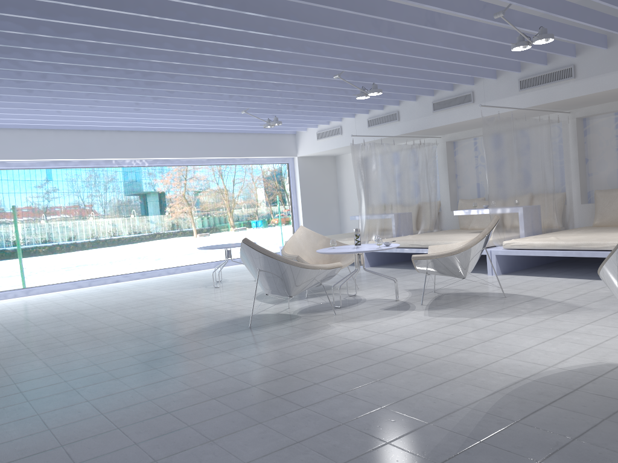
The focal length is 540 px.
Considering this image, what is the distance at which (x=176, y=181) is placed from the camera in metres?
11.1

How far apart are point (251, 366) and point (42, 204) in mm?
7713

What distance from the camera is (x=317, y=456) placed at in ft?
6.84

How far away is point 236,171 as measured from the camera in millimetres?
11943

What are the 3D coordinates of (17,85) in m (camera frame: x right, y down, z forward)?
(-3.02, -1.51, 5.56)

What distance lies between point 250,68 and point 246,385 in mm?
3678

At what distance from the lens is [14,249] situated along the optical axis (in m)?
9.28

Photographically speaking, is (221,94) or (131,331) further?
(221,94)

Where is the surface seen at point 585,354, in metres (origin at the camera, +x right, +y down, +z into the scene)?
(1.58, 0.70, 3.07)

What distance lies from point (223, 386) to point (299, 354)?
2.25 feet

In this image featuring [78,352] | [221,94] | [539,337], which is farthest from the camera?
[221,94]

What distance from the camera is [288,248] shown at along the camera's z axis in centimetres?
616

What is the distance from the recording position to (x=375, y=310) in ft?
15.7

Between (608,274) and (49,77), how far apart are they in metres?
5.27

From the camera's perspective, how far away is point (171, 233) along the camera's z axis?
11.0 meters

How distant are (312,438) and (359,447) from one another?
22 centimetres

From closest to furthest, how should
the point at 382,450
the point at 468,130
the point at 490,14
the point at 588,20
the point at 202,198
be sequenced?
the point at 382,450 < the point at 490,14 < the point at 588,20 < the point at 468,130 < the point at 202,198

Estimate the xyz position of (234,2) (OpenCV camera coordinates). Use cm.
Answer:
(-55, -168, 392)

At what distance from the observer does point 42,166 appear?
8.07 metres

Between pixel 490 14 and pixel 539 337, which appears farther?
pixel 490 14

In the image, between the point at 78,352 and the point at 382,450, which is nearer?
the point at 382,450

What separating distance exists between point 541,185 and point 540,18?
2.43 metres

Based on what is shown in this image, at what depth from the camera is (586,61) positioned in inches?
242
